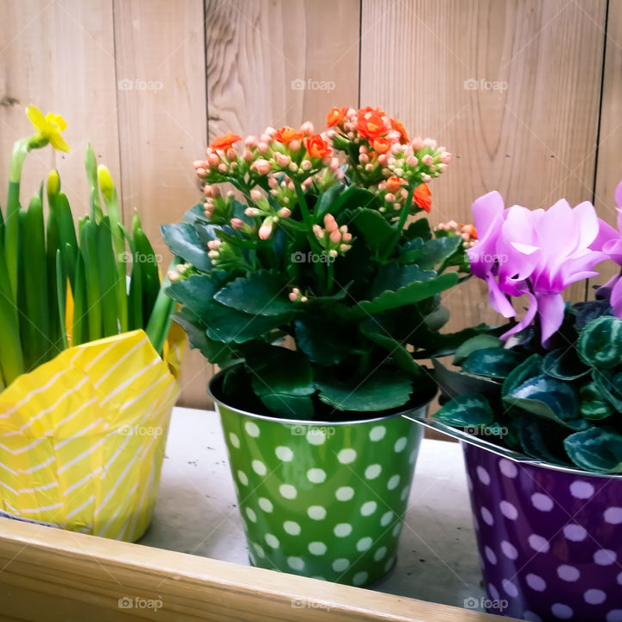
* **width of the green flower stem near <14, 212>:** 7 mm
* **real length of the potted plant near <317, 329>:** 259 mm
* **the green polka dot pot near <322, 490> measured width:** 108 mm
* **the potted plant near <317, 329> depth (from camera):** 497 mm
